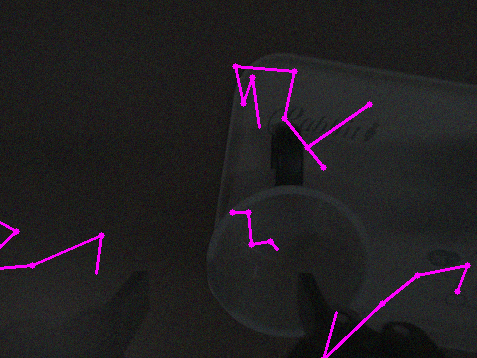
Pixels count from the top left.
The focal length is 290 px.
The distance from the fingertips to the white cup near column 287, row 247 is 9.7 centimeters.
